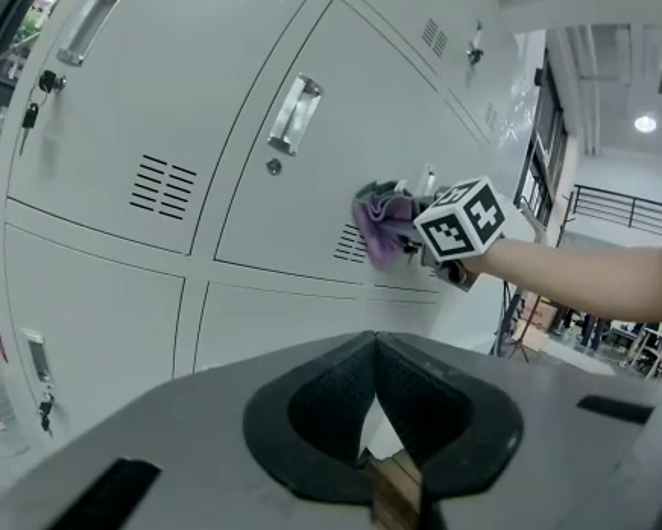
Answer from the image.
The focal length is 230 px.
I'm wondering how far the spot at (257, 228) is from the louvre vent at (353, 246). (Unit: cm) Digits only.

16.3

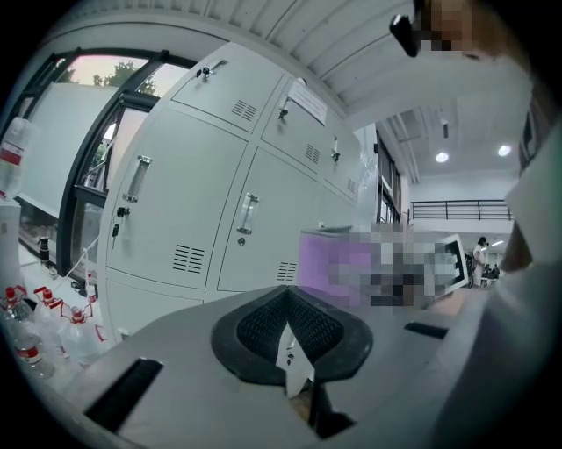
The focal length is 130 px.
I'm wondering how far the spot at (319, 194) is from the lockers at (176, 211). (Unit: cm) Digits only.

46.3

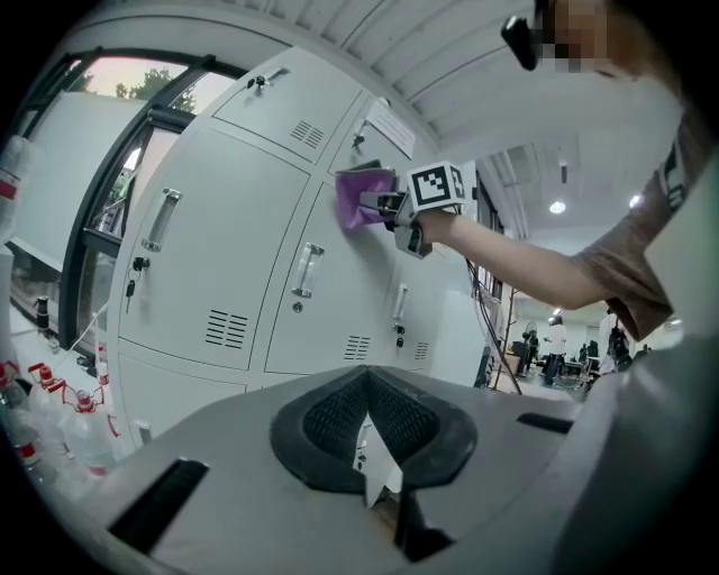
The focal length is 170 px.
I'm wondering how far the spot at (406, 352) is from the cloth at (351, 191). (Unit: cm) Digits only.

48.3

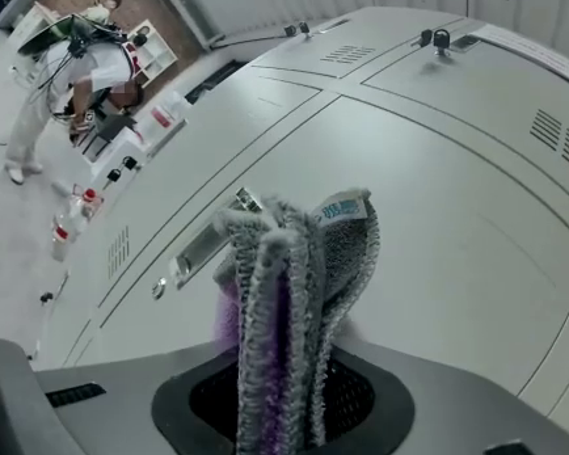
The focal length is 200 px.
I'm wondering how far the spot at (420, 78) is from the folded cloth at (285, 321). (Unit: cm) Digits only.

26.9

